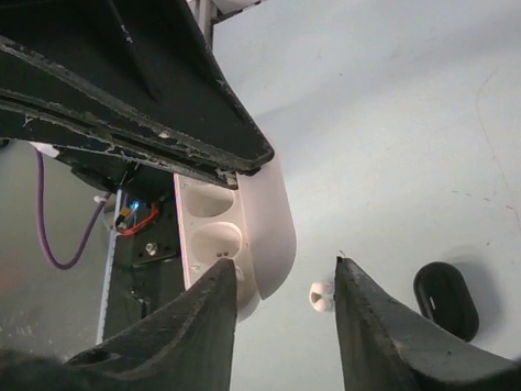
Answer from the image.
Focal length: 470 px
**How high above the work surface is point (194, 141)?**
30 cm

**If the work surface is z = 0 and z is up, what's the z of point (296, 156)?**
0 cm

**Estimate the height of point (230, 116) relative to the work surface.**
29 cm

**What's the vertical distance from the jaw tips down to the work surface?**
27 cm

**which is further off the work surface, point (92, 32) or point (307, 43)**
point (92, 32)

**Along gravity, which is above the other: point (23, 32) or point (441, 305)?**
point (23, 32)

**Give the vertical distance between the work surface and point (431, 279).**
2 cm

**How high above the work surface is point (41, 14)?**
34 cm

